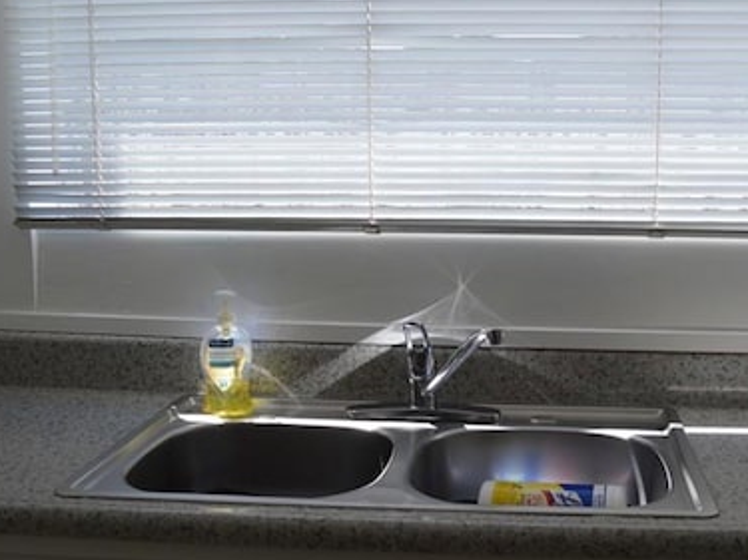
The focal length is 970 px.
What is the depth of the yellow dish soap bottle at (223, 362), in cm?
182.2
